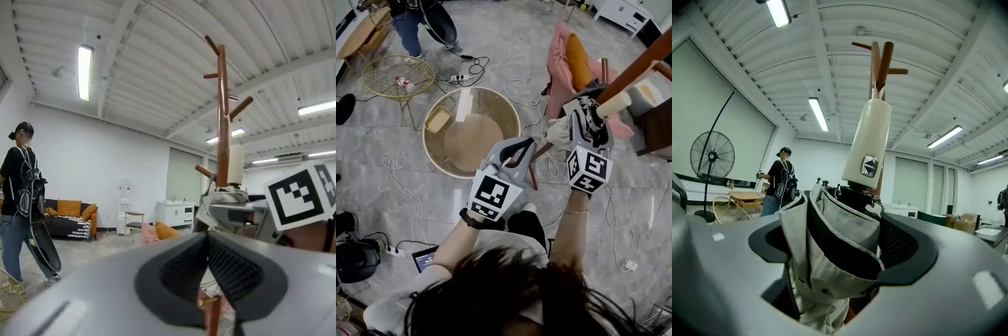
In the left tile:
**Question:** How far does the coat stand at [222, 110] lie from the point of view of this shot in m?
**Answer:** Approx. 0.3 meters.

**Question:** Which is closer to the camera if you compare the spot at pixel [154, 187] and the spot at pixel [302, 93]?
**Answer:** The spot at pixel [302, 93].

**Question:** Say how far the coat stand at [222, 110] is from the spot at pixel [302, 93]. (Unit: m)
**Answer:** Approx. 2.6 meters.

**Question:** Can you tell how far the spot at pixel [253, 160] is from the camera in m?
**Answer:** Approx. 4.1 meters.

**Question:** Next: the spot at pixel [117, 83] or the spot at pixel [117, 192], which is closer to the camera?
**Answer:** The spot at pixel [117, 83].

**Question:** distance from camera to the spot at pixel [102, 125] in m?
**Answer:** Approx. 3.1 meters.

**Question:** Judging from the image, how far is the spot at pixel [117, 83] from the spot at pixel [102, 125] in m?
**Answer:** Approx. 1.3 meters.

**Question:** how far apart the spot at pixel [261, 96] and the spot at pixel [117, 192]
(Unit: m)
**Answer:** Approx. 3.8 meters.

